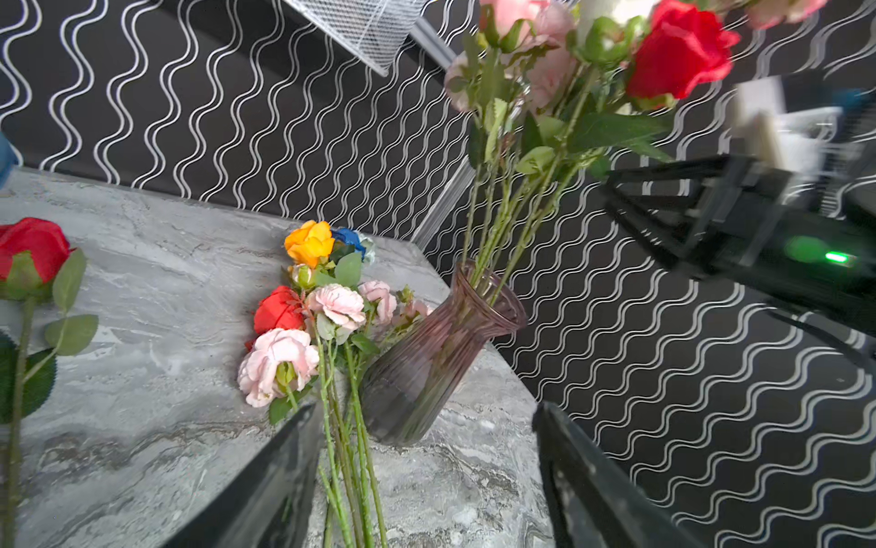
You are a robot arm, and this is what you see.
How far is the red bloom at <682, 55> from me, looking through this camera? Use cm. Tell me briefly.
=> That's 18.7 cm.
Planning a pinch grasp on the pale pink bloom at <333, 299>: how wide is it? Use cm. Tell me briefly.
=> It measures about 3.9 cm.
The pale pink bloom at <333, 299>: how long? Use cm. Tell me briefly.
=> around 6.7 cm
How far do you reckon the red bloom at <682, 55> is from the ribbed smoky-pink vase at <412, 379>? Use cm. Tell me briefly.
=> 33.6 cm
I'd like the distance from the camera to the pale pink bloom at <333, 299>. Use cm. Tell me briefly.
=> Maybe 35.3 cm.
